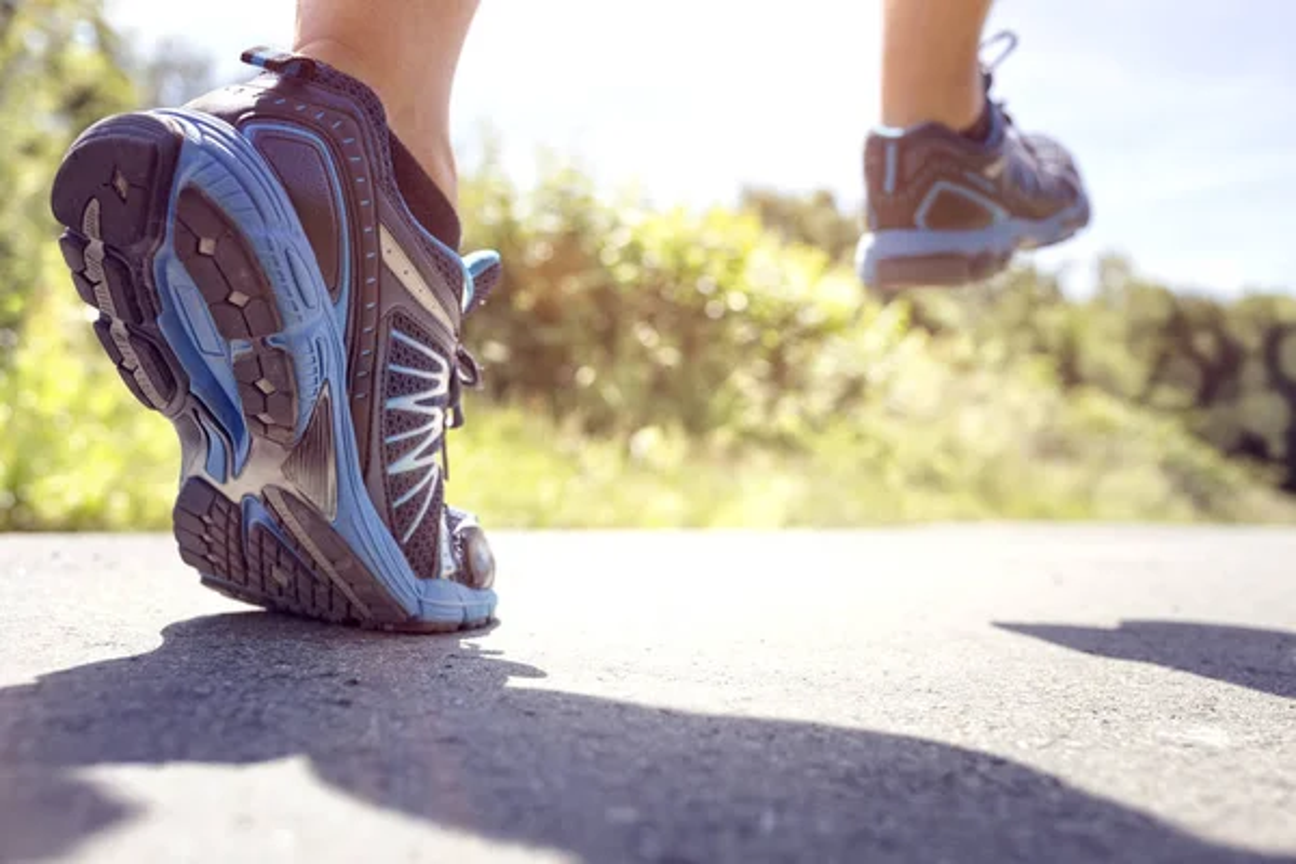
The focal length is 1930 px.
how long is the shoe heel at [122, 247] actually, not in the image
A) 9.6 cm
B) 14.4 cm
A

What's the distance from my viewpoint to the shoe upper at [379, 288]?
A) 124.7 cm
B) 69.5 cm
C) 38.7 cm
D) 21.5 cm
B

